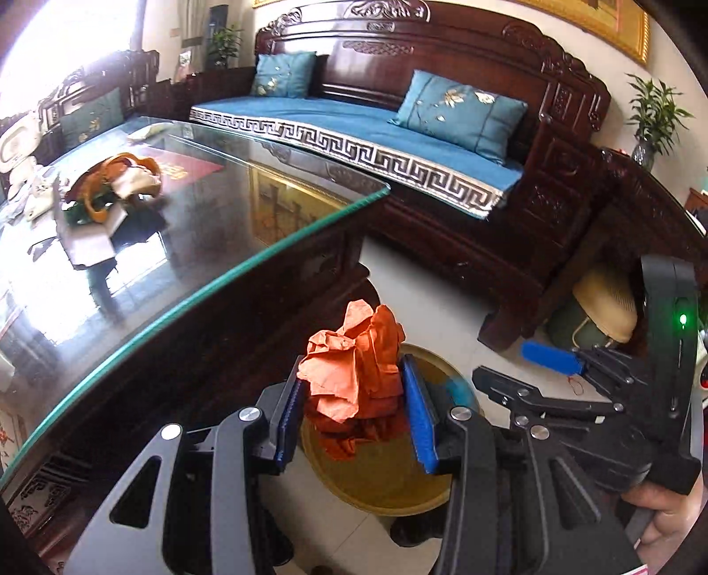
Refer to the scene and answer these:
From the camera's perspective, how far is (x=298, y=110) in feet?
3.139

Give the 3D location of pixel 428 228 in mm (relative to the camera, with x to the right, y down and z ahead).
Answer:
(207, -191, 743)

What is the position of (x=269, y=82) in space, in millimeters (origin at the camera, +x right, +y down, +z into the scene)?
(-537, -1321, 1245)

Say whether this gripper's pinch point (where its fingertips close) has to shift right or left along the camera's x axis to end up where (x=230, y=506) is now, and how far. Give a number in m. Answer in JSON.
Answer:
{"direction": "left", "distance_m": 0.026}

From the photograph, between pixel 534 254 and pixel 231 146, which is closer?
pixel 231 146

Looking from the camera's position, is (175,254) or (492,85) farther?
(492,85)

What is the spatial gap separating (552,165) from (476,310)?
57.9 centimetres

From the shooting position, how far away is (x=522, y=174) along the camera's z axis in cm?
51.1

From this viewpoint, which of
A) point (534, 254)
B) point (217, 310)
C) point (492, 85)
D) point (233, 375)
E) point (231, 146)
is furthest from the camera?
point (492, 85)

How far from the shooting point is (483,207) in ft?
1.934

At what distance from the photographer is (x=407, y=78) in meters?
0.964

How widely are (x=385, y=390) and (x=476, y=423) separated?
4.0 cm

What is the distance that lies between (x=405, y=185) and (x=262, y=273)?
603 millimetres

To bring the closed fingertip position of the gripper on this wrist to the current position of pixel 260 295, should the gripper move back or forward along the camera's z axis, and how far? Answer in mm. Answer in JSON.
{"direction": "forward", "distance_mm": 122}

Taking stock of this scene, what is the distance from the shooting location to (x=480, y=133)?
784 millimetres

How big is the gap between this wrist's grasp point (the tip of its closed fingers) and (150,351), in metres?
0.139

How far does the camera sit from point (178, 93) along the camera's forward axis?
1.077 meters

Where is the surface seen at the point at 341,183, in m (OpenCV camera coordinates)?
(-0.017, -0.133, 0.305)

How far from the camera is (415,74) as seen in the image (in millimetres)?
885

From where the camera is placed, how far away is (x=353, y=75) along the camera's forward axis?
1.105m

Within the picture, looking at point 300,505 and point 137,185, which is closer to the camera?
point 137,185

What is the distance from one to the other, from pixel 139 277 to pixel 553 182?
745 millimetres

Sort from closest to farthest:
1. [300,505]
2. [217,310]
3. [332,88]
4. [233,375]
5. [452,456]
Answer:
[452,456], [217,310], [233,375], [300,505], [332,88]

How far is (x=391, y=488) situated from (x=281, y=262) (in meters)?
0.534

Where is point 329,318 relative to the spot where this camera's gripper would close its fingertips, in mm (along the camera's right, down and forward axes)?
(-35, -3, 244)

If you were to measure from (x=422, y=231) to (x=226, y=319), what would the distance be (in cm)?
65.3

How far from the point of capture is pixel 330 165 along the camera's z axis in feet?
1.118
